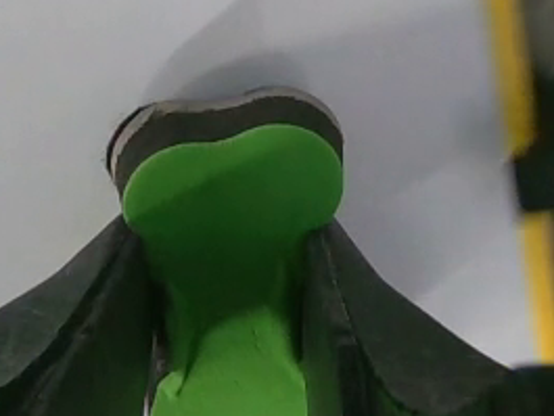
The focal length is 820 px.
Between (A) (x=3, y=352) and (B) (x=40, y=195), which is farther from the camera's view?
(B) (x=40, y=195)

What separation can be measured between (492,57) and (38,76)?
3.11 inches

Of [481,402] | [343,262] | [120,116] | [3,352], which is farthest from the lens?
[120,116]

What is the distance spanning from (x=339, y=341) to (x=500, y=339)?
0.304 ft

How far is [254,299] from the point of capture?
103 mm

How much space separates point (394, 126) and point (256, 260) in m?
0.044

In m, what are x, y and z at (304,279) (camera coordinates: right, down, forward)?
(0.004, 0.011, 0.131)

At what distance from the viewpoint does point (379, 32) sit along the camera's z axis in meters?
0.140

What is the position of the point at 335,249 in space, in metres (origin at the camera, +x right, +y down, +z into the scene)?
(0.008, 0.006, 0.118)

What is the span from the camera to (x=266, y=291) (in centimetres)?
10.6

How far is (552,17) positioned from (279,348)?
0.353 ft

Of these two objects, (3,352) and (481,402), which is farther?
(3,352)

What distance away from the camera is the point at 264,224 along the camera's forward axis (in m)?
0.125

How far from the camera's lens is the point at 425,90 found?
0.146 meters

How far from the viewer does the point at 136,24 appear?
5.13 inches

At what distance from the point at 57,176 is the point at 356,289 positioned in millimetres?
62

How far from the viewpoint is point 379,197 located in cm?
15.4

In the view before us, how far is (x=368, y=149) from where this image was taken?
0.149m

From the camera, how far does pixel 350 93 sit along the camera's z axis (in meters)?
0.144

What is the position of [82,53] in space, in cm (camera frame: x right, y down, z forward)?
(-3.2, -2.5, 13.1)

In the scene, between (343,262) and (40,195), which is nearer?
(343,262)

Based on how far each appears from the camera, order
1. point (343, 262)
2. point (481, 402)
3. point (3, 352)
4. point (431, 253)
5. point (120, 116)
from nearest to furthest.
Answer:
1. point (481, 402)
2. point (3, 352)
3. point (343, 262)
4. point (120, 116)
5. point (431, 253)

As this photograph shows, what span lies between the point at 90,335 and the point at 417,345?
0.036 meters
